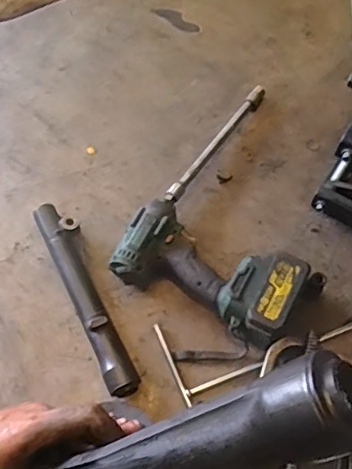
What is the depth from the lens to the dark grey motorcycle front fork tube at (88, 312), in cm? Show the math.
Edge pixels: (47, 204), (130, 394)
True span parallel to the image plane ≈ 28.7 cm
Span in the image = √((130 − 47)² + (394 − 204)²) = 207 px
Focal length ≈ 520 px
Depth = focal length × true span / span in the image = 520 × 28.7 / 207 = 72.1 cm
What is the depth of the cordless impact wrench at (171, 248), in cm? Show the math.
Edge pixels: (263, 96), (109, 260)
True span parallel to the image plane ≈ 32.4 cm
Span in the image = √((263 − 109)² + (260 − 96)²) = 225 px
Depth = focal length × true span / span in the image = 520 × 32.4 / 225 = 74.9 cm
